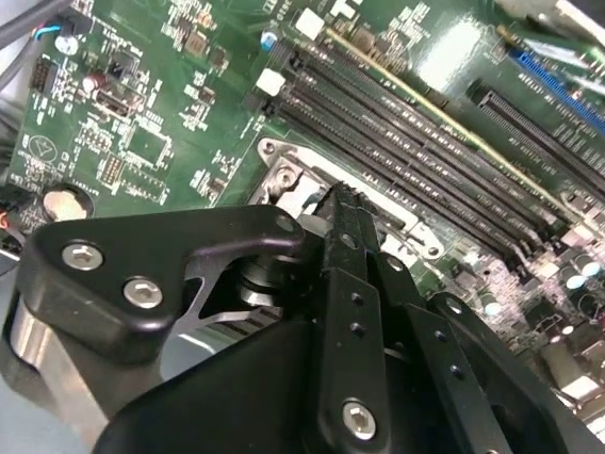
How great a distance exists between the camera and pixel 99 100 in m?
0.167

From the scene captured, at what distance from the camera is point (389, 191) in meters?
0.192

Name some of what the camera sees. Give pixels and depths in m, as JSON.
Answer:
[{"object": "socket", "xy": [284, 176], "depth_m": 0.186}]

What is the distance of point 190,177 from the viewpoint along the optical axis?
0.642ft

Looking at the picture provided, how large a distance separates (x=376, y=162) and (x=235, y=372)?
13.1 cm

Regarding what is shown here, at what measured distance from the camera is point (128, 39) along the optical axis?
16.7 cm

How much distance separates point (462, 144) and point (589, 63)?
0.077 meters

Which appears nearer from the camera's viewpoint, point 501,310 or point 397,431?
point 397,431

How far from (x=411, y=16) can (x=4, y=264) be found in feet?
0.718

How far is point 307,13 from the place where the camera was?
139 mm

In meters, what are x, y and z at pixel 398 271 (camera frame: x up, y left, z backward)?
(-0.013, -0.028, -0.121)

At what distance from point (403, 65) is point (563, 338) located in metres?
0.175

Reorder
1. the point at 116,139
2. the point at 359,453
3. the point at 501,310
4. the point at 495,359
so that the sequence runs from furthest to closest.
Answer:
1. the point at 501,310
2. the point at 116,139
3. the point at 495,359
4. the point at 359,453

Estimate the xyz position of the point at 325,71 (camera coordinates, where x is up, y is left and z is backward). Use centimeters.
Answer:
(6.0, -0.9, -16.4)

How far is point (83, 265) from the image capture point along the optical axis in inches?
2.74

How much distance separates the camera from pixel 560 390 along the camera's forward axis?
213 millimetres

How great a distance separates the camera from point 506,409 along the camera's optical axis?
9.2 centimetres

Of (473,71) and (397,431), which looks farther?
(473,71)
